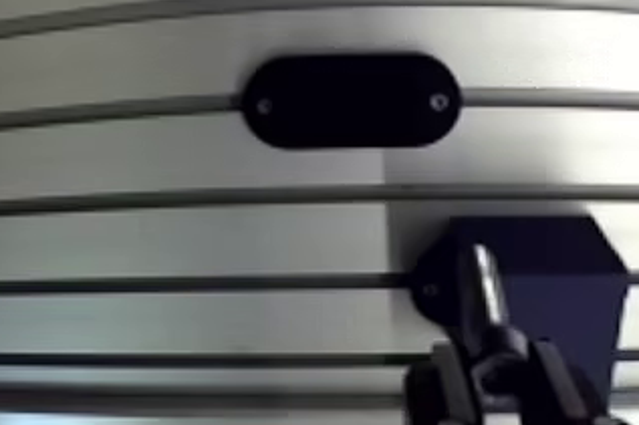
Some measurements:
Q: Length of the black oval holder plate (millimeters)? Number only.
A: 104
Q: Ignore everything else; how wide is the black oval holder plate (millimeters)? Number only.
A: 44
